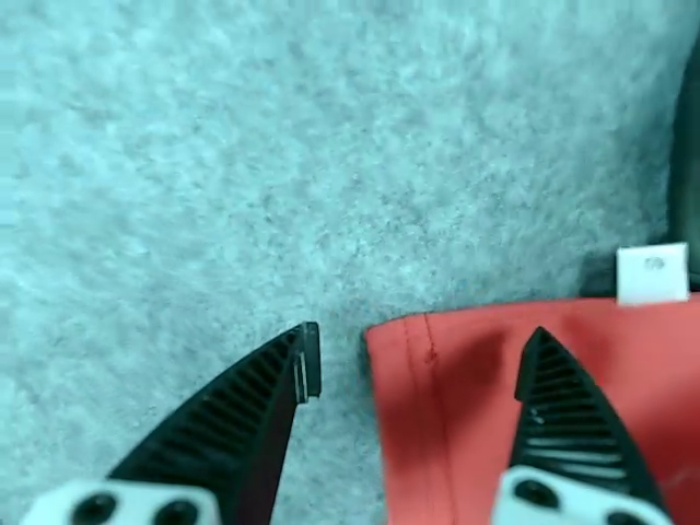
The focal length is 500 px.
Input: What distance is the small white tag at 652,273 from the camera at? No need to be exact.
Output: Close to 126 millimeters.
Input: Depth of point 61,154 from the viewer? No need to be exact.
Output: That's 122 millimeters.
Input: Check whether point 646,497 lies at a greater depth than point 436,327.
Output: No.
